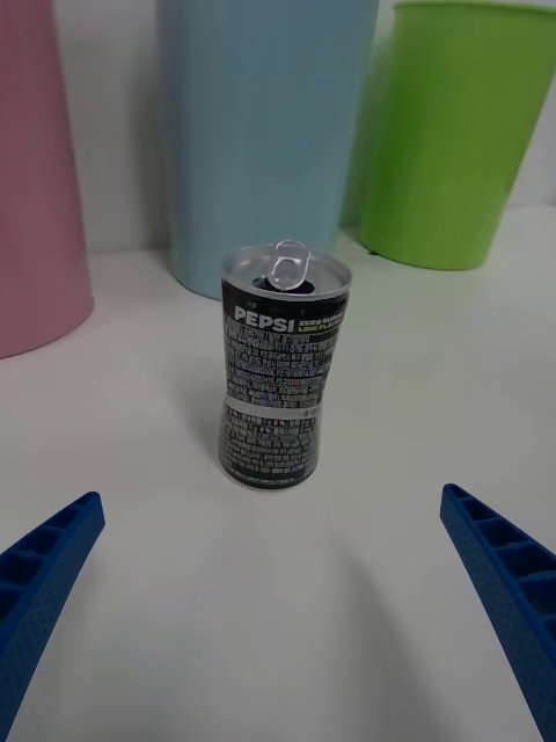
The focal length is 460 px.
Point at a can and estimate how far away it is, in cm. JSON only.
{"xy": [282, 363], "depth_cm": 17.4}
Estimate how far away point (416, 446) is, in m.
0.25
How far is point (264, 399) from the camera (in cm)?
18.5
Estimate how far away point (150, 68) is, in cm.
38.5
